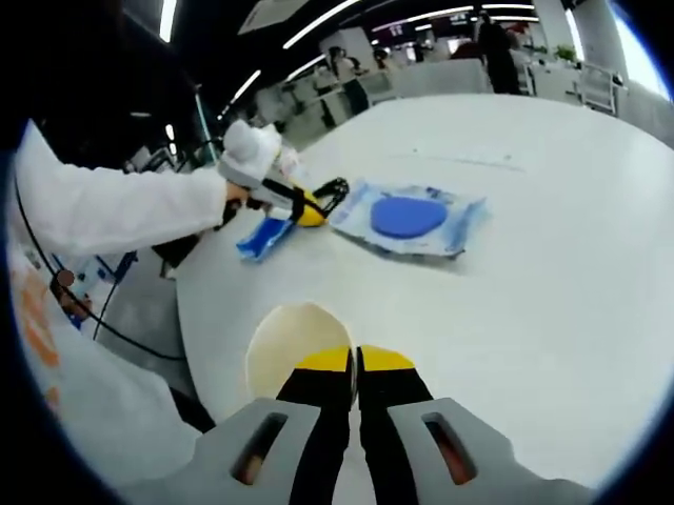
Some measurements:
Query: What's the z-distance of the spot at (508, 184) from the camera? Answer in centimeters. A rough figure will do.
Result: The depth is 25 centimeters.
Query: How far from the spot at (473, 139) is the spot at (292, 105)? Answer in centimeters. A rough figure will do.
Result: Just about 498 centimeters.
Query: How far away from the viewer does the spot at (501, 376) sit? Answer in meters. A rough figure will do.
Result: Close to 0.12 meters.
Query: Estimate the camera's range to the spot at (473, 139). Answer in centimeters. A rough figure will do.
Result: I'd estimate 38 centimeters.
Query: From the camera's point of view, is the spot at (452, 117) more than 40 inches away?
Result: no
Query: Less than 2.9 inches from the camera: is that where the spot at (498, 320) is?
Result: no
